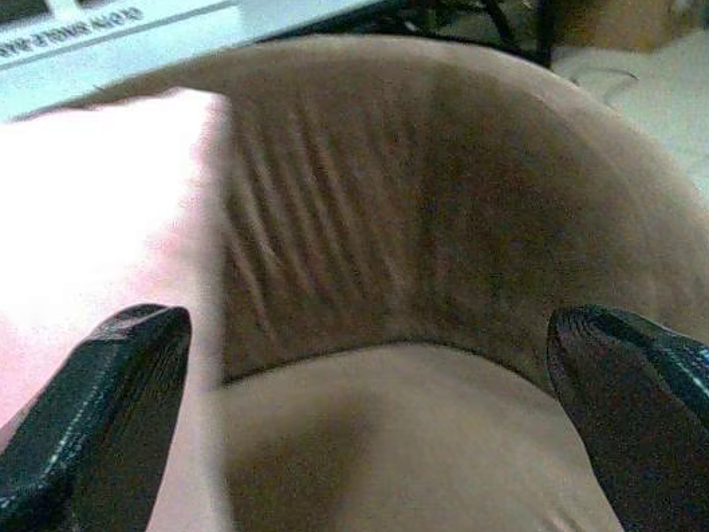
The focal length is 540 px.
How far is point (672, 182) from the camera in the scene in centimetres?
49.4

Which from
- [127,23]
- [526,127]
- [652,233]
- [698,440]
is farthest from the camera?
[127,23]

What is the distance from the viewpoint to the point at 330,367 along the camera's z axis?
689 millimetres

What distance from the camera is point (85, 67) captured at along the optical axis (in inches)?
33.03

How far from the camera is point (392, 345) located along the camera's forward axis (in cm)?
70.5

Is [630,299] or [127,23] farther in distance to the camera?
[127,23]

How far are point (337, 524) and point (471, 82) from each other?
0.467m

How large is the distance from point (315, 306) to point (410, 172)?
198mm

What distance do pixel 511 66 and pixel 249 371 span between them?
472mm

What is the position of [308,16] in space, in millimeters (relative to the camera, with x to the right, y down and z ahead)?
(-69, -372, 820)

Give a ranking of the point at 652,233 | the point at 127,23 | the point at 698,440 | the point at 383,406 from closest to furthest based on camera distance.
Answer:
the point at 698,440 → the point at 652,233 → the point at 383,406 → the point at 127,23

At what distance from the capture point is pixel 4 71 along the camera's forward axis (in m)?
0.948

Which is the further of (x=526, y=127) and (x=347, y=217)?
(x=347, y=217)

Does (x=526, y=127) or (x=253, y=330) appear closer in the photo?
(x=526, y=127)

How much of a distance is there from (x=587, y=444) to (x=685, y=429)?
0.028m

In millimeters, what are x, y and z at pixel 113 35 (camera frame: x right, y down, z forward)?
(-446, -425, 992)

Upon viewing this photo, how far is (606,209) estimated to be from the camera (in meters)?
0.492

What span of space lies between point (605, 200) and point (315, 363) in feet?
1.273

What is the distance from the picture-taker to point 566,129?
52.7cm

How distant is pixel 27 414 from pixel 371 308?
2.030 feet

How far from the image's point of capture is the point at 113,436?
6.5cm

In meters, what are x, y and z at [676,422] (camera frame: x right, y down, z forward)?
(0.041, 0.020, 0.072)

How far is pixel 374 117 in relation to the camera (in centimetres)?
62.3
